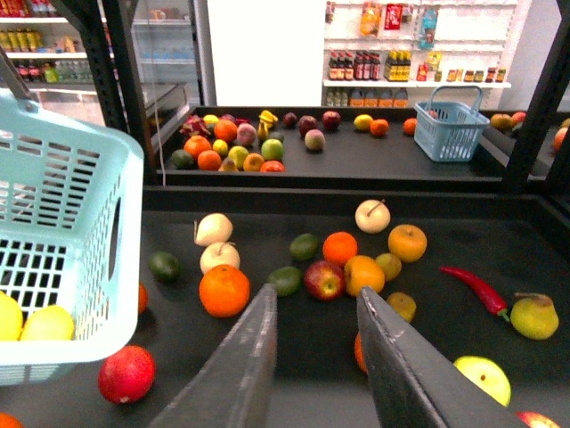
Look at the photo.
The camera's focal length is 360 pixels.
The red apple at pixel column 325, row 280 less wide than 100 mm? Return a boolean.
true
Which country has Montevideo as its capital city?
Uruguay
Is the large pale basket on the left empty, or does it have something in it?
It has something in it
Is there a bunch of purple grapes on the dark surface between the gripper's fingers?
No, there are no purple grapes there.
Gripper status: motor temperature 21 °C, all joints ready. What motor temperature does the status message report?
21 °C
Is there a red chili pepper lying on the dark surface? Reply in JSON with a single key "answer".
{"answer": "yes"}
